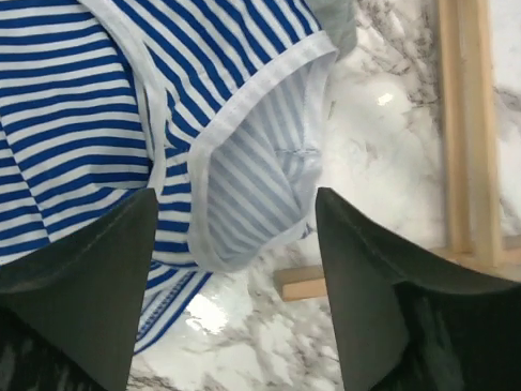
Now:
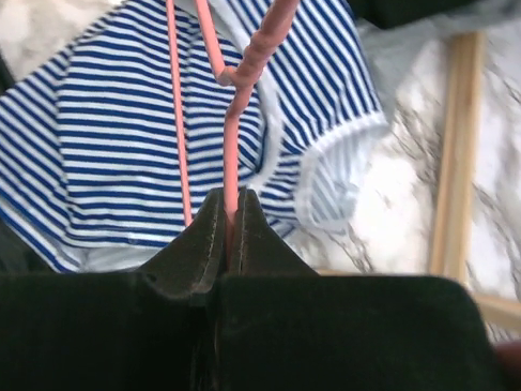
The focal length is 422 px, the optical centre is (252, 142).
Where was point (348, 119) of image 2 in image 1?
[266, 59]
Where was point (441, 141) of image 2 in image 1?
[435, 37]
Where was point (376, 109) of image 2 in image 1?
[309, 32]
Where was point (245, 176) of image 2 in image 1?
[128, 194]
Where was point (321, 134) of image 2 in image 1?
[227, 97]
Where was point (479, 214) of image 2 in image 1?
[508, 127]
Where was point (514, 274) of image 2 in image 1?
out of view
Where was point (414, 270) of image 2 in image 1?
[427, 232]
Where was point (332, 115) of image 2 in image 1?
[237, 59]
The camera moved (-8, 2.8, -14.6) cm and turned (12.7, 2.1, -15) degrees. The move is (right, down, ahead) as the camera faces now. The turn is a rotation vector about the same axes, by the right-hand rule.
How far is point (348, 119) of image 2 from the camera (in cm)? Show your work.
Same point in image 1: (266, 59)
Lens distortion: small
With the camera's turn undone = (266, 59) rotated by (-12.7, -2.1, 15) degrees = (259, 157)
Parallax in x = 259 - 348 = -89 px
Pixels from centre = 259 - 252 = 7 px
Depth = (focal length * move right - pixels from centre * move ahead) / parallax = (422 * (-8) - 7 * (-14.6)) / (-89) = (-3376 - (-102.2)) / (-89) = -3273.8 / (-89) = 36.8 cm
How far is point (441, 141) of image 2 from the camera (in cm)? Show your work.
Same point in image 1: (435, 37)
Lens distortion: small
With the camera's turn undone = (435, 37) rotated by (-12.7, -2.1, 15) degrees = (422, 179)
Parallax in y = 179 - 141 = 38 px
Pixels from centre = 179 - 142 = 37 px
Depth = (focal length * move down - pixels from centre * move ahead) / parallax = (422 * 2.8 - 37 * (-14.6)) / 38 = (1181.6 - (-540.2)) / 38 = 1721.8 / 38 = 45.3 cm
